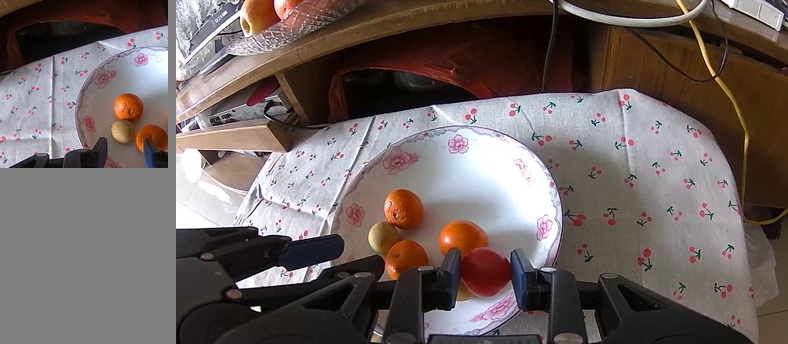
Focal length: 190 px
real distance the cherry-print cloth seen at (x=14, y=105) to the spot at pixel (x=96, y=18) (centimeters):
20
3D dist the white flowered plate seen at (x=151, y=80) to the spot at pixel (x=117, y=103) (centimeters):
7
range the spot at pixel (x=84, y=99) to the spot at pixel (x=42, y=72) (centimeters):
12
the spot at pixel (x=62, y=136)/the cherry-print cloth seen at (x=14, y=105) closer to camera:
spot at pixel (x=62, y=136)
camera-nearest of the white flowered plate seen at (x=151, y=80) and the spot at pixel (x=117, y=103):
spot at pixel (x=117, y=103)
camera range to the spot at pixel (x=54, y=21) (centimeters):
36
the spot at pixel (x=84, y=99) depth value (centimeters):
22
